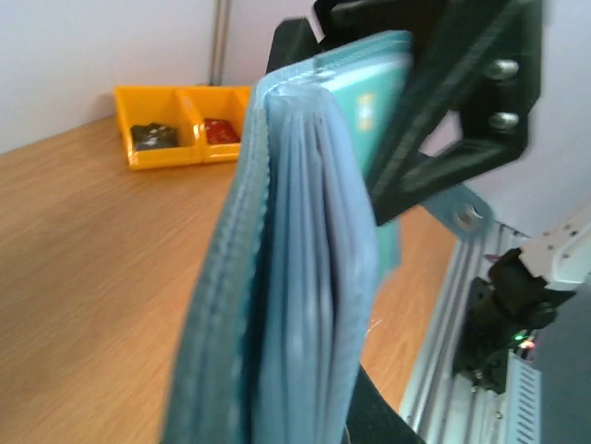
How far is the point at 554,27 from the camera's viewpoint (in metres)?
0.561

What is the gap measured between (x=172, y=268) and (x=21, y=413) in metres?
0.216

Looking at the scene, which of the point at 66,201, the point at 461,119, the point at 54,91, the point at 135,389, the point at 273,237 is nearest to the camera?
the point at 273,237

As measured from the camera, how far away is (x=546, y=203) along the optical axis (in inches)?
27.78

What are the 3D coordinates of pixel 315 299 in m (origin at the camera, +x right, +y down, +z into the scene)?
(0.004, 0.014, 0.064)

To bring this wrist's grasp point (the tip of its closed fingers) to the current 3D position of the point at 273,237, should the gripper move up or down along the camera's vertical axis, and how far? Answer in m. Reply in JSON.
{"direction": "up", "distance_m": 0.030}

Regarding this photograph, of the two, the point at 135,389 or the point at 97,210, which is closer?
the point at 135,389

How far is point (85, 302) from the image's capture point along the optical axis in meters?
0.434

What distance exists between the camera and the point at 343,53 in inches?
4.17

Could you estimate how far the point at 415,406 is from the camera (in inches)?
17.31

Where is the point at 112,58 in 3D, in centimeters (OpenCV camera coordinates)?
(-33.3, -29.6, 66.2)

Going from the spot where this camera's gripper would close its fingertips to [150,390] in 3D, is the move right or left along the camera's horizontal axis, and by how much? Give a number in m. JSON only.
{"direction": "left", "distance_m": 0.152}

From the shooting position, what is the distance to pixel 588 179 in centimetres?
65.0

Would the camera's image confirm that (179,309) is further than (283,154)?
Yes

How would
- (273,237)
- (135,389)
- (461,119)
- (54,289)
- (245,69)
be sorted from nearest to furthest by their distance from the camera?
1. (273,237)
2. (461,119)
3. (135,389)
4. (54,289)
5. (245,69)

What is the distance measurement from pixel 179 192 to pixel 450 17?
0.550 metres

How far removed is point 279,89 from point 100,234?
50.1 centimetres

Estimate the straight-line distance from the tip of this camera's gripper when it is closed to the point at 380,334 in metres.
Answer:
0.444

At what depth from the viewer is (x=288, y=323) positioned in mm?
62

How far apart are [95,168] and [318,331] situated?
643mm

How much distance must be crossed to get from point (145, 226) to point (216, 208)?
0.116m

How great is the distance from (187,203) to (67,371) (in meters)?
0.295

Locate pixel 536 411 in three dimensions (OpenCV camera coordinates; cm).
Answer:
(32.1, 25.1, 47.0)

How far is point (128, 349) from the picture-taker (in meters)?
0.408

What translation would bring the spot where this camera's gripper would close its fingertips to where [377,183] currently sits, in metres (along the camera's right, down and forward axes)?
(0.026, -0.045, 0.020)

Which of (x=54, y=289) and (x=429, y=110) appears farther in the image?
(x=54, y=289)

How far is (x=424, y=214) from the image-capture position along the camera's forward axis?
28.86 inches
